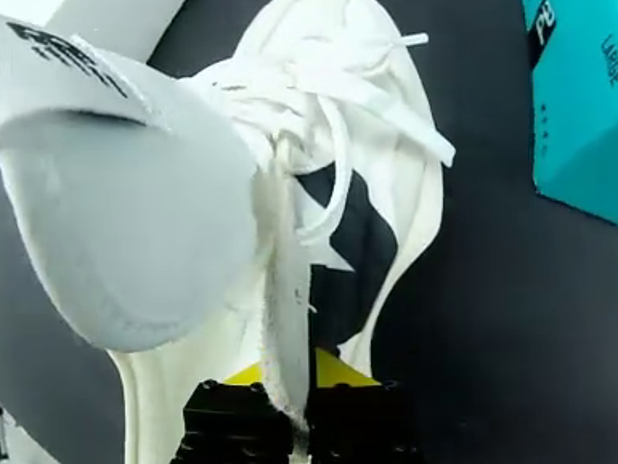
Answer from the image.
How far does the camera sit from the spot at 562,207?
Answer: 22.8 cm or so.
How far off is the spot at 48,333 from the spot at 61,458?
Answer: My estimate is 15.3 cm.
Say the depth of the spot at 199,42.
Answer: Its depth is about 31.6 cm.
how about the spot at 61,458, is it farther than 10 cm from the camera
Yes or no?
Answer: yes
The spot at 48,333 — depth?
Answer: Maybe 27.4 cm.
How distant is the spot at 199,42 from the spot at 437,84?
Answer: 25.0 cm or so.
